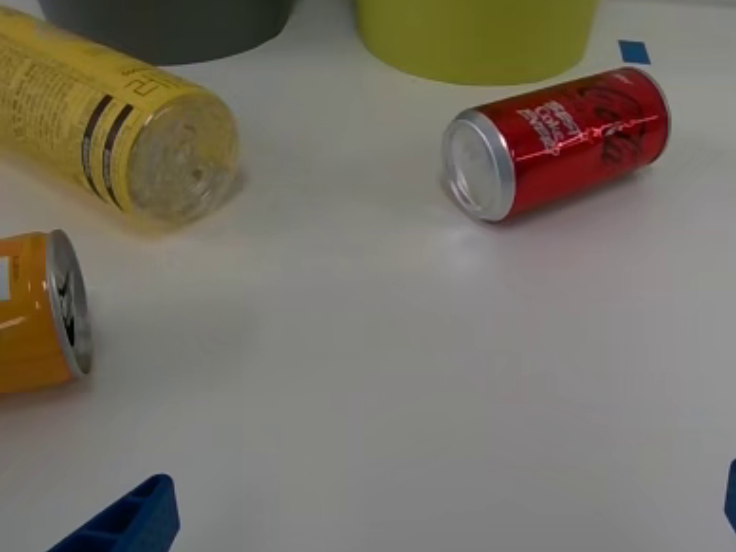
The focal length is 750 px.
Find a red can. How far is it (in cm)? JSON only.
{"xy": [560, 141], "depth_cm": 33.3}
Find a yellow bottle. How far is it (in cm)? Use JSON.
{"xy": [112, 129], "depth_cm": 29.5}
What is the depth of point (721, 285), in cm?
32.9
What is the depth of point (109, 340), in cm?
28.0
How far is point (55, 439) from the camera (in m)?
0.24
